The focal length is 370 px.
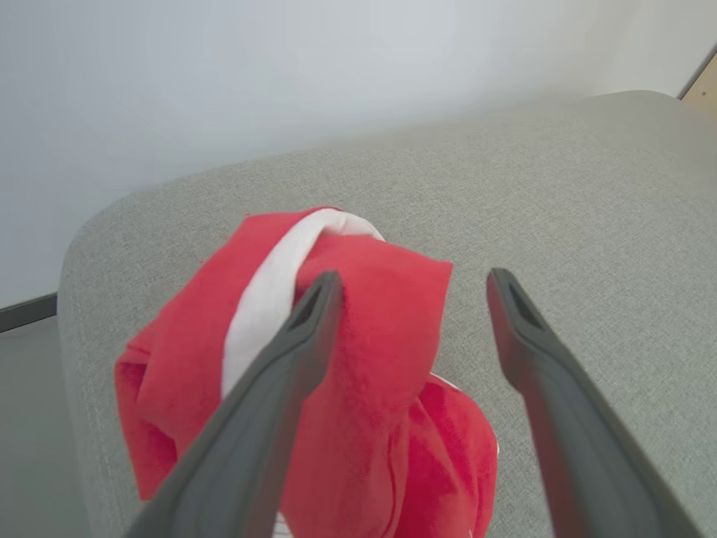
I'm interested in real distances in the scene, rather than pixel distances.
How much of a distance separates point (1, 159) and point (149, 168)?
0.153m

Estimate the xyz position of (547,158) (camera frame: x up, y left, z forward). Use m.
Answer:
(0.108, -0.184, 0.354)

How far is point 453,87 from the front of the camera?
65.5cm

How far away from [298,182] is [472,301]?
0.555 feet

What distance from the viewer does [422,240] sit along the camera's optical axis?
0.274 meters

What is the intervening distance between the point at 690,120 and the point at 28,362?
1.003 metres

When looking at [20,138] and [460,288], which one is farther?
[20,138]

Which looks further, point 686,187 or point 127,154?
point 127,154

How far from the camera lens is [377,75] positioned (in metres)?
0.579

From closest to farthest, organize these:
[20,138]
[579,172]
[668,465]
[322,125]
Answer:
[668,465] → [579,172] → [20,138] → [322,125]

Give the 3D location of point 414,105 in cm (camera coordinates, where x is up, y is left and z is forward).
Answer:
(27.8, -9.7, 65.0)

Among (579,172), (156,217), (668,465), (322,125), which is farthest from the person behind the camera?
(322,125)

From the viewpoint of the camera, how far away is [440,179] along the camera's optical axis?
12.57 inches

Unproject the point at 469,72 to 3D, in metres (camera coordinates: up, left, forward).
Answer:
(0.335, -0.190, 0.643)

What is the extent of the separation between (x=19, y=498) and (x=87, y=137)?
461mm

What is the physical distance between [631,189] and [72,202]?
0.673m

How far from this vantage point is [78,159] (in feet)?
1.630

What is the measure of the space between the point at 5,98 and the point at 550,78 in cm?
83.3

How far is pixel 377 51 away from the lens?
550 millimetres

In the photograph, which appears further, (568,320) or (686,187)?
(686,187)

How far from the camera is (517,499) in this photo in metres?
0.175

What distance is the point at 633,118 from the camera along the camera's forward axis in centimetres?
42.9

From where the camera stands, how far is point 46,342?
2.001 feet
